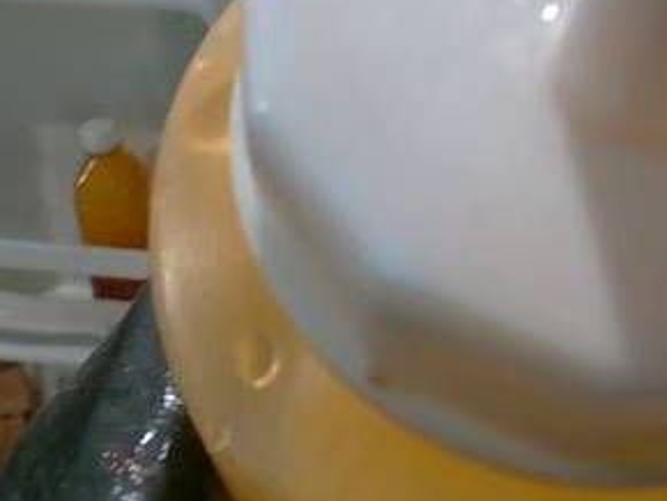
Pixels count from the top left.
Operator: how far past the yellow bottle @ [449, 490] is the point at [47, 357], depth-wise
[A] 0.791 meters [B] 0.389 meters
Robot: A
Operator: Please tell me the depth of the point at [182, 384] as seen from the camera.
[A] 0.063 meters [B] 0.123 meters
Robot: A
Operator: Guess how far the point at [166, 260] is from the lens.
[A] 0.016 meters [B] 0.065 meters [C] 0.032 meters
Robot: B
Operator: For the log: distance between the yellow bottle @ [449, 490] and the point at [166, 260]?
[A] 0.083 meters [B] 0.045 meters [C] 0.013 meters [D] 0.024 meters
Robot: D
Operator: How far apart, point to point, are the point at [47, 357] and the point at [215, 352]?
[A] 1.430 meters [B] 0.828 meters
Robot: B
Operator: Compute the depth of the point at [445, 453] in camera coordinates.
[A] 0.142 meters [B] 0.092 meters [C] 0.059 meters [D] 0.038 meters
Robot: C
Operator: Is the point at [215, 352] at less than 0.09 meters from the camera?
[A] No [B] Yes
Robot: B
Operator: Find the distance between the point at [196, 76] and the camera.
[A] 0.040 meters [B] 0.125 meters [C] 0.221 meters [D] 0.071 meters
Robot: D
